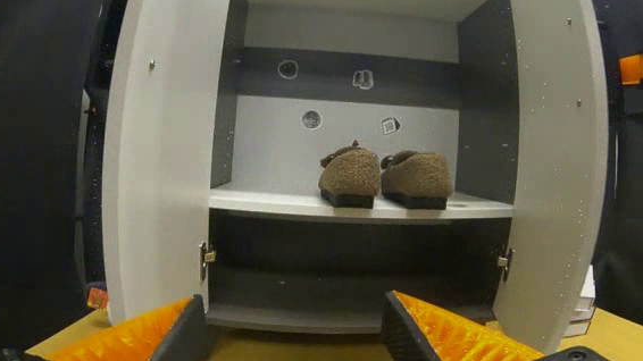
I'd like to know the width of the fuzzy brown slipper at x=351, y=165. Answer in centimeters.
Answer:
7.5 cm
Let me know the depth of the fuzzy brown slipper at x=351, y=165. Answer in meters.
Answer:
0.458 m
